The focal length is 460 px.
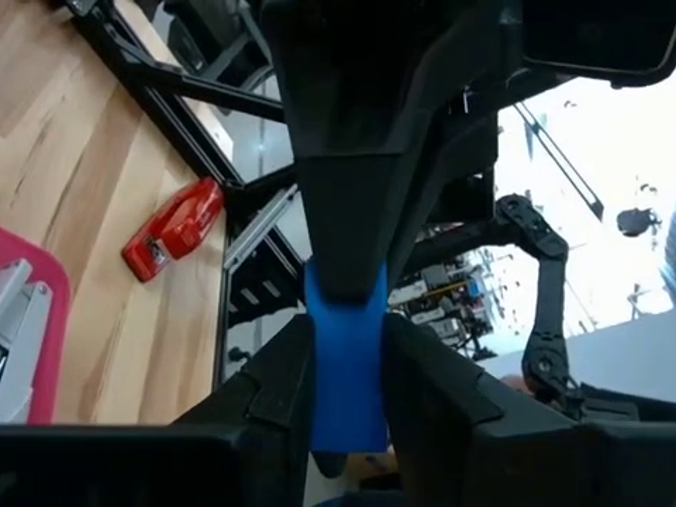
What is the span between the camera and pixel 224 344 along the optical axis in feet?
1.726

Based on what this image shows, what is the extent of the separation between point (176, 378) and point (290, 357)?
15.46 inches

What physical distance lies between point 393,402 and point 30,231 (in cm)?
33.9

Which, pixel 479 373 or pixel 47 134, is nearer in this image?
pixel 479 373

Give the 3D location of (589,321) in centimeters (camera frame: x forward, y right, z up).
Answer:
(399.5, 213.8, -58.5)

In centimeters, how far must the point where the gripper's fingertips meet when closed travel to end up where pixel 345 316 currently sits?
0.9

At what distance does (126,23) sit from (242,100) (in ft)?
0.518

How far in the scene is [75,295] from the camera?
347mm

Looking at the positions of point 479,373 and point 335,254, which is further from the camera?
point 335,254

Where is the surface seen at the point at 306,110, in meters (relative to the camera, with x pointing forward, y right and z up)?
(0.114, -0.008, 0.036)

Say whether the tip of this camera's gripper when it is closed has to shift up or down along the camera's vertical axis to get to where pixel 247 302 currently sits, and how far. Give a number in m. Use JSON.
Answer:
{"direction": "down", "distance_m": 0.067}

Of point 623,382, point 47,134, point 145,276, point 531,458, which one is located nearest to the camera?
point 531,458

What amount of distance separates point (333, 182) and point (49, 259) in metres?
0.257

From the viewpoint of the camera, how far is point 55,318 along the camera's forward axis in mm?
280

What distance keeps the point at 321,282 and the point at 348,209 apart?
0.019m

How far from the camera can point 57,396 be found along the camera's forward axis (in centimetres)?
30.0

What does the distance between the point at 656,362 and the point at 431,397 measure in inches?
169.01

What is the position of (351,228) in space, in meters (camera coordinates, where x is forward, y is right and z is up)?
(0.108, 0.003, 0.006)

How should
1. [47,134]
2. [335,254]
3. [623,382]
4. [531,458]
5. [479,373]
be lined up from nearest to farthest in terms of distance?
1. [531,458]
2. [479,373]
3. [335,254]
4. [47,134]
5. [623,382]

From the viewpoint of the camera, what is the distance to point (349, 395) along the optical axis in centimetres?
9.9

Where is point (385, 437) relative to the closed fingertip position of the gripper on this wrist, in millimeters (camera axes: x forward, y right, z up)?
(-10, 7, -20)

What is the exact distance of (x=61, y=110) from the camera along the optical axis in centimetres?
40.6

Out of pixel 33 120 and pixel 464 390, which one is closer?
pixel 464 390

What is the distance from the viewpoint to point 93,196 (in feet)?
1.336

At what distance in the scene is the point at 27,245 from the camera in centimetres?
27.5

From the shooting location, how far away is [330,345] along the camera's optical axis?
0.329 ft

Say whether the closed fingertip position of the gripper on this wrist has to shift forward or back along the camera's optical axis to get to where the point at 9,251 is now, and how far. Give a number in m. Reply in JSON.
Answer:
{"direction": "forward", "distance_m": 0.159}
